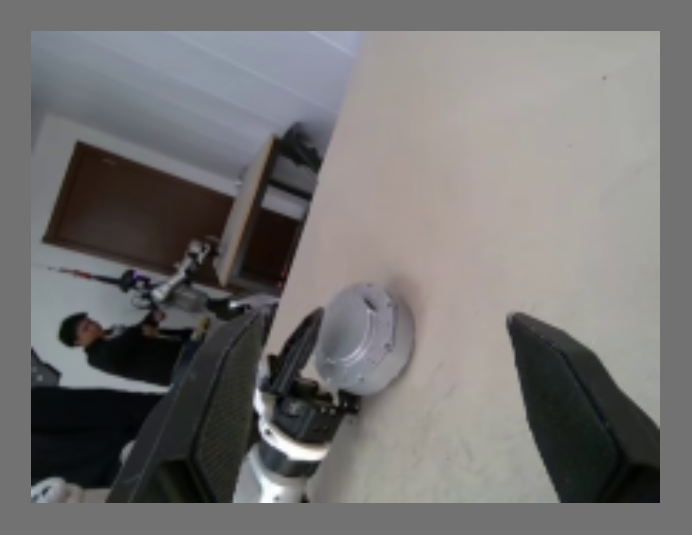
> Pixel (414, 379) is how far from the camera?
around 28.0 centimetres
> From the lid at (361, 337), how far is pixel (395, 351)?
around 2.8 centimetres
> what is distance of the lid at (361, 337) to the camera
around 29.5 centimetres
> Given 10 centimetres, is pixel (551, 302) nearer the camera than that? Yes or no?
no
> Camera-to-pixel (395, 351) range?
around 28.5 centimetres
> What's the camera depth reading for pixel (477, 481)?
around 21.3 centimetres
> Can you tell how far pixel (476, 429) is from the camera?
around 22.3 centimetres
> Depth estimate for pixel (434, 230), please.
around 31.5 centimetres
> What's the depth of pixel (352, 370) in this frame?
around 29.5 centimetres
